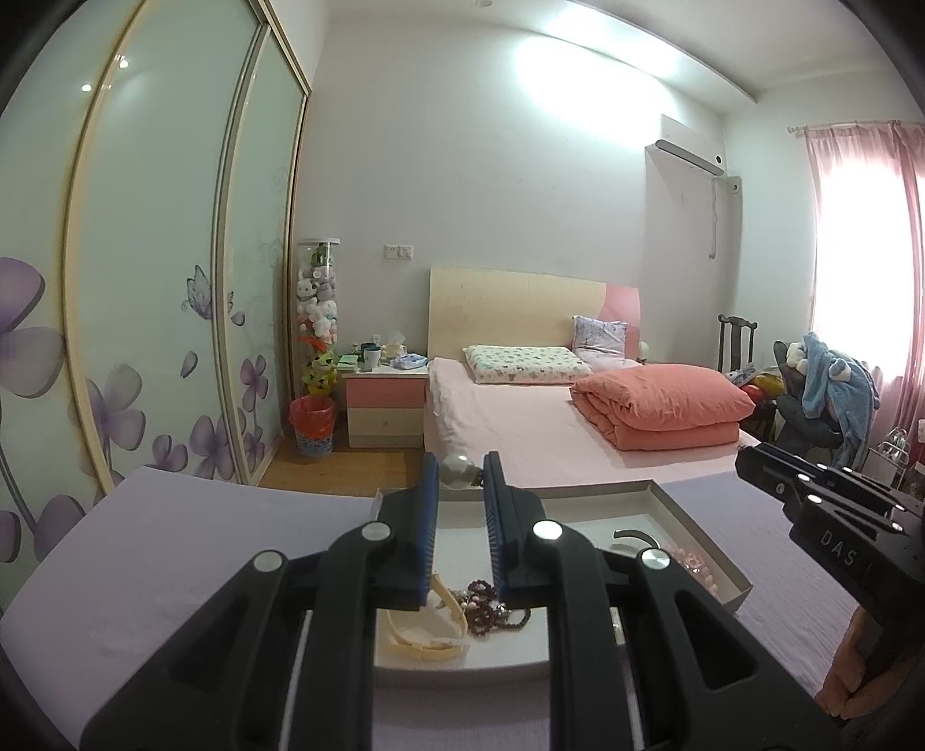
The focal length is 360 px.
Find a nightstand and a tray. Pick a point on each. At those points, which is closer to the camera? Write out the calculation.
Nightstand: pixel (387, 400), depth: about 189.0 cm
Tray: pixel (592, 509), depth: about 36.8 cm
Compare the depths: 36.8 < 189.0
Closer: tray
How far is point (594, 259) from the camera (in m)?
2.221
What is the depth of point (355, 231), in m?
1.962
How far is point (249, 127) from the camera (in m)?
1.068
